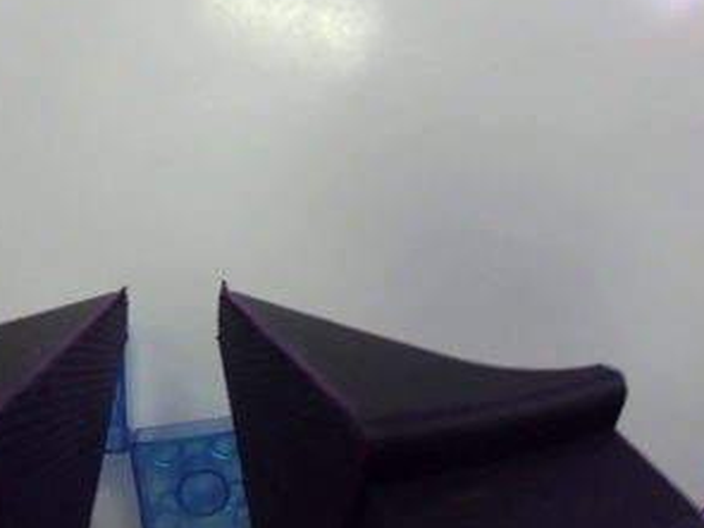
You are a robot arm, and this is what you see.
Input: For the surface at (68,87) and the surface at (328,32), which is farther from the camera?
Output: The surface at (328,32).
Input: For this photo, is the surface at (187,421) or the surface at (533,65) closer to the camera?
Output: The surface at (187,421).
Input: Quick check: how far is the surface at (268,388) from the surface at (328,32), in cm? Roughly is fine. Say it as you would aloud.
Output: Twelve centimetres.
Input: Tell me whether the surface at (437,486) is closer to the camera than the surface at (268,388). Return a boolean.
Output: True
Input: What is the depth value of the surface at (368,476), in cm? Roughly is fine. Say it as you would aloud.
Output: Five centimetres.
